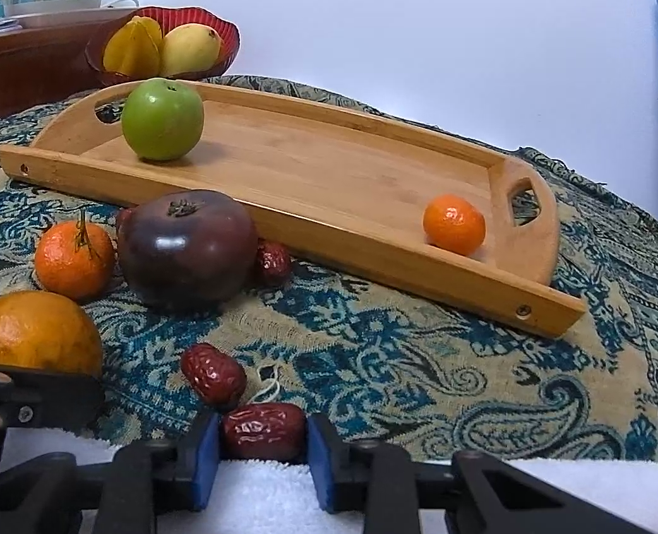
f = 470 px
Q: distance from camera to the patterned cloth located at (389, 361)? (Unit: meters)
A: 0.206 m
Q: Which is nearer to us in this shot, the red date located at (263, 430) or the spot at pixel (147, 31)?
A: the red date located at (263, 430)
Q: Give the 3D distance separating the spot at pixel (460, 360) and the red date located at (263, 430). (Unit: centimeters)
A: 11.9 cm
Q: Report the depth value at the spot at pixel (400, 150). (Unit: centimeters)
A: 42.8 cm
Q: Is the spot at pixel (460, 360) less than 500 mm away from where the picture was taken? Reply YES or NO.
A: YES
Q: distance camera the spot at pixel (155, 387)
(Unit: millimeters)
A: 175 mm
